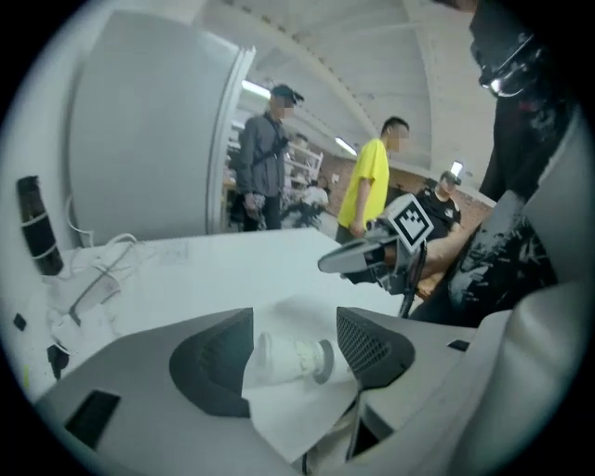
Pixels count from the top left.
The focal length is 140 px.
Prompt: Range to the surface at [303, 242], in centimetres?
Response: 67.6 cm

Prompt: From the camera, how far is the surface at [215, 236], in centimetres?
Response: 48.7 cm

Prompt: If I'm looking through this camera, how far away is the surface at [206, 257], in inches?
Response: 14.9 in

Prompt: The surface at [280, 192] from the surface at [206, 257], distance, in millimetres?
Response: 931 mm

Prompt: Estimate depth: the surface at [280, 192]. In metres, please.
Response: 1.182 m

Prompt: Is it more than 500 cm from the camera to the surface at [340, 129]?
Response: No

